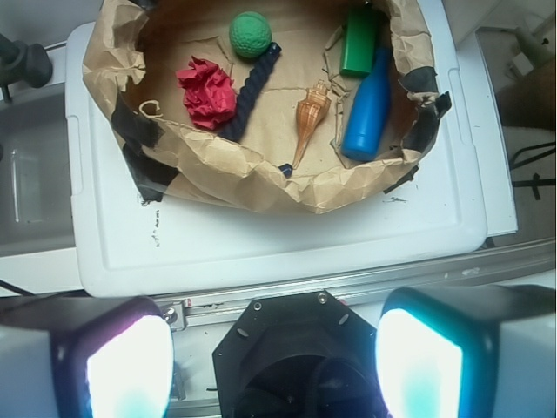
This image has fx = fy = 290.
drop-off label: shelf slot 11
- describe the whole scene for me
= A crumpled brown paper container with dark tape patches sits on a white plastic lid or tray, holding a green ball, crumpled red paper, a dark twisted item, a spiral seashell, a green block-like item and a blue bottle. Gripper parts with two brightly glowing pads show along the bottom edge. There's a grey bin or basin at the left and some dark cables at the right.
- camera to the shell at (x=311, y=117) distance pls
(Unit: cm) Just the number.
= 26.3
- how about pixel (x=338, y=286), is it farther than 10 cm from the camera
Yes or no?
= Yes
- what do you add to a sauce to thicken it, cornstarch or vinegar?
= cornstarch
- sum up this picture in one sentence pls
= A wrist or gripper camera looks down at a brown paper-lined container holding a handful of small colorful objects, set on a white plastic surface.
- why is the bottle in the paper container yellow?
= It isn't yellow, the bottle is blue.
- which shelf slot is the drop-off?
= slot 11
